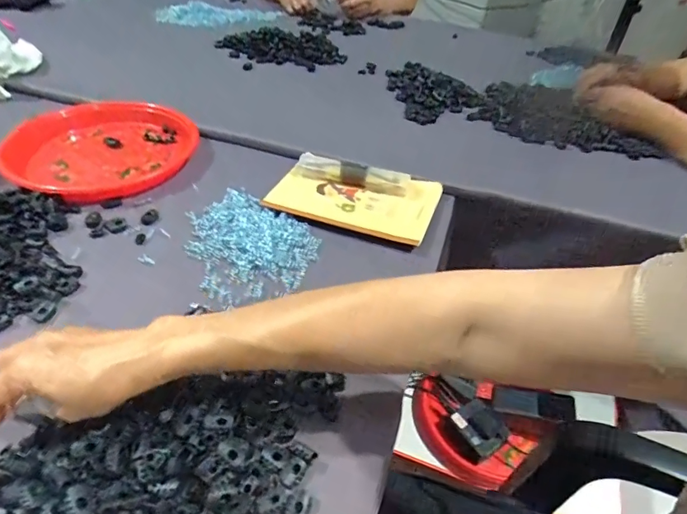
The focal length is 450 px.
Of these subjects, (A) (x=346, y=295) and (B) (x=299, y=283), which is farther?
(B) (x=299, y=283)

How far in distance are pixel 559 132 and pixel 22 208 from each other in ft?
2.597

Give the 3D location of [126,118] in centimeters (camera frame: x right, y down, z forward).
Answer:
(-34.5, -22.0, 71.0)

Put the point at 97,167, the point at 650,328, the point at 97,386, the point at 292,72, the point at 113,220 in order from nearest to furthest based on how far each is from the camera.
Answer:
1. the point at 650,328
2. the point at 97,386
3. the point at 113,220
4. the point at 97,167
5. the point at 292,72

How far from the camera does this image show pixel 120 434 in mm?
324

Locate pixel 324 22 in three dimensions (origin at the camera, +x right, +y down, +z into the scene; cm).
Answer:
(-5.6, -68.6, 130.4)

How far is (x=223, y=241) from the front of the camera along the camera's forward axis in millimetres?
523

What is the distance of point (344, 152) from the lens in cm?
120.9

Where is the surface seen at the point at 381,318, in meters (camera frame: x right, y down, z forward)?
(0.025, 0.040, 0.290)

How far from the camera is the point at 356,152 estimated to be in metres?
1.195

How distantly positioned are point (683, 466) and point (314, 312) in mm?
347

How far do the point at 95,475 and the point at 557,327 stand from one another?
31.3cm

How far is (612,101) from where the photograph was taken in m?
0.792

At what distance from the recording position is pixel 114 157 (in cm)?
66.6

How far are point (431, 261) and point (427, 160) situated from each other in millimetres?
627

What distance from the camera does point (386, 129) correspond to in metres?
1.046

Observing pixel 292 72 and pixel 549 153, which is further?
pixel 292 72

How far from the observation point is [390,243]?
540mm

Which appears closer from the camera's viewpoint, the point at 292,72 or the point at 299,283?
the point at 299,283

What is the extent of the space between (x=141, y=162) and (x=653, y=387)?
67.0 centimetres

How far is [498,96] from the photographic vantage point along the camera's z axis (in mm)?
850

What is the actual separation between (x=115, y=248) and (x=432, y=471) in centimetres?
58.5

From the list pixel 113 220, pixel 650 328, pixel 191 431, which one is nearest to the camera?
pixel 650 328
